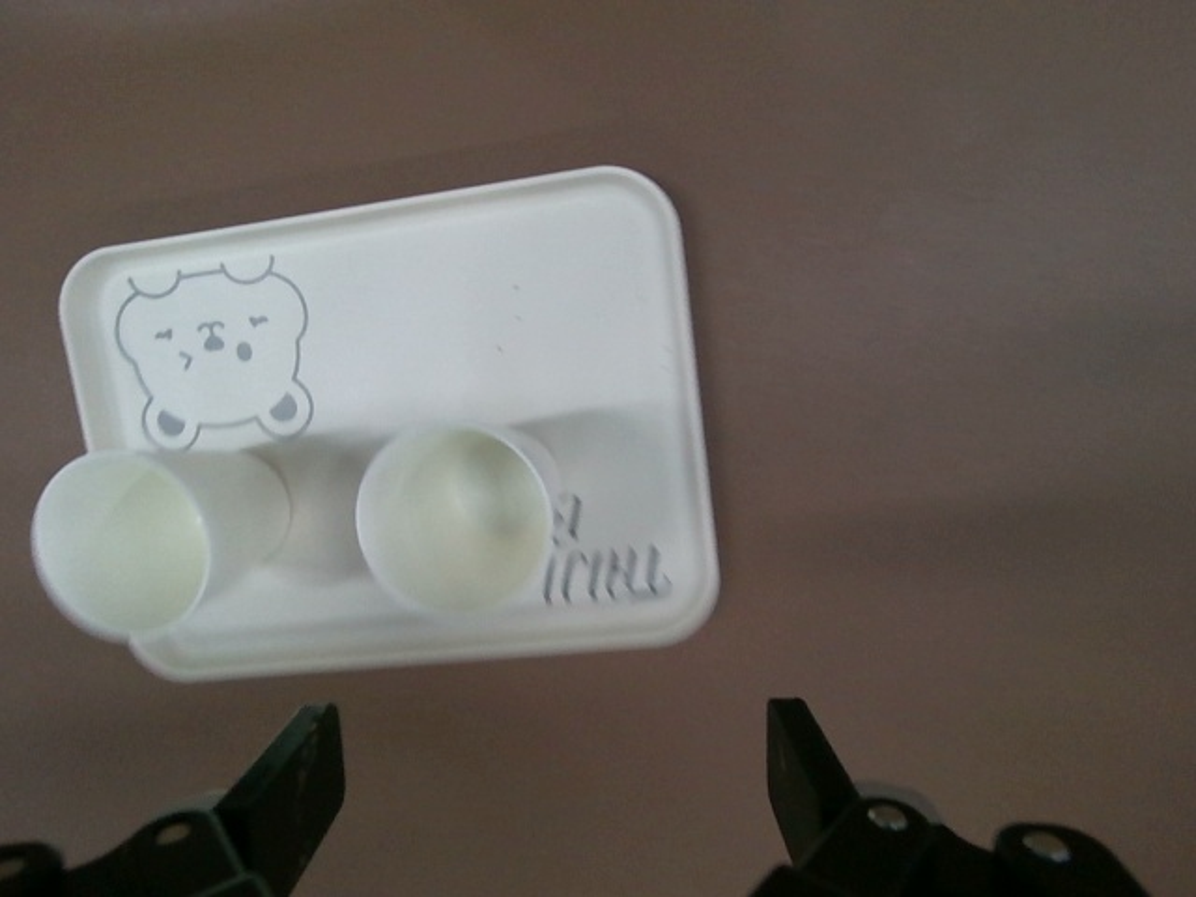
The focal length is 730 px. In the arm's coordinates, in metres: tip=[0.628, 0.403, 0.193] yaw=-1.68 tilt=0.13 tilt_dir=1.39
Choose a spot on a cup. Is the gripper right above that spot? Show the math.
Cup: at (453, 518)
Going straight down, the gripper lands at: (628, 534)
Gap right in the picture ≈ -0.086 m
Gap up in the picture ≈ 0.007 m
Picture right, in the arm's axes = (cos(yaw), sin(yaw)) = (cos(-1.68), sin(-1.68)) = (-0.109, -0.994)
Picture up, in the arm's axes = (-sin(yaw), cos(yaw)) = (0.994, -0.109)
Move = gap right × picture right + gap up × picture up = -0.086 × (-0.109, -0.994) + 0.007 × (0.994, -0.109) = (0.016, 0.085) m
New position = tip + move = (0.628, 0.403) + (0.016, 0.085) = (0.644, 0.488) m
Length of the move = √(0.016² + 0.085²) = 0.086 m
Lined up (within 0.02 m)? 0.086 ≥ 0.02, so no
